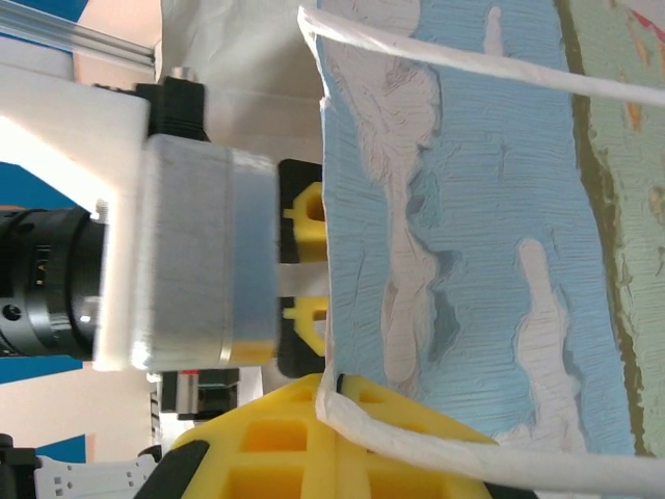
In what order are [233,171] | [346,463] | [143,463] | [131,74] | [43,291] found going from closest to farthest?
[346,463] → [233,171] → [43,291] → [143,463] → [131,74]

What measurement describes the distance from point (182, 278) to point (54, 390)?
85.7 cm

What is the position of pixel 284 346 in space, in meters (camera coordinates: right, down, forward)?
(-0.015, 0.031, 0.130)

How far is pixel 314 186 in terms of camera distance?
148 millimetres

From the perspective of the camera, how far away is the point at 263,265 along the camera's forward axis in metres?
0.079

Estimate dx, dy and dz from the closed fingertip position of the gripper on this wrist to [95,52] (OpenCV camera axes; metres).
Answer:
(-0.480, -0.435, 0.729)

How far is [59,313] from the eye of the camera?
0.442 feet

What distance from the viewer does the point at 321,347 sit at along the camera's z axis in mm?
134

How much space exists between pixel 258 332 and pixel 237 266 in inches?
0.51

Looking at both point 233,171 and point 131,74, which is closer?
point 233,171

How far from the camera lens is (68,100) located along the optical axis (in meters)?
0.075

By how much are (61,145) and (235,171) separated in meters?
0.031

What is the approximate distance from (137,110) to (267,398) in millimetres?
60

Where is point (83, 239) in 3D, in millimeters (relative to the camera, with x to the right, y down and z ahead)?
(-84, -3, 138)

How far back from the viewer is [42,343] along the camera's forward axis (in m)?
0.142

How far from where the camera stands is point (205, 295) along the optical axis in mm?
73

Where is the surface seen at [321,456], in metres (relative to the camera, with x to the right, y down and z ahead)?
(-0.001, 0.031, 0.060)

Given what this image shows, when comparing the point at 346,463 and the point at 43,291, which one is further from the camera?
the point at 43,291

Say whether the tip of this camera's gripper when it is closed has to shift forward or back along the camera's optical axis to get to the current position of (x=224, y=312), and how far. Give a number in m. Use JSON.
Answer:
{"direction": "back", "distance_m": 0.020}

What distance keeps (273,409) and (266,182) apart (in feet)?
0.142

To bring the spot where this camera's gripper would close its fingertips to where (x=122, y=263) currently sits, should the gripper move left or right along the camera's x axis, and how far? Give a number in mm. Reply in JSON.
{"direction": "left", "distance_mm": 38}

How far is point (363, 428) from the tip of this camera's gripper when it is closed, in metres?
0.028

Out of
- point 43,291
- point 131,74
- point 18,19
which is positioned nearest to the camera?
point 43,291

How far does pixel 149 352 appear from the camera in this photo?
0.226 ft

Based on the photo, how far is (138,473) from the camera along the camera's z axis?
1.605ft

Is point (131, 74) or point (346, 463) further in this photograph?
point (131, 74)
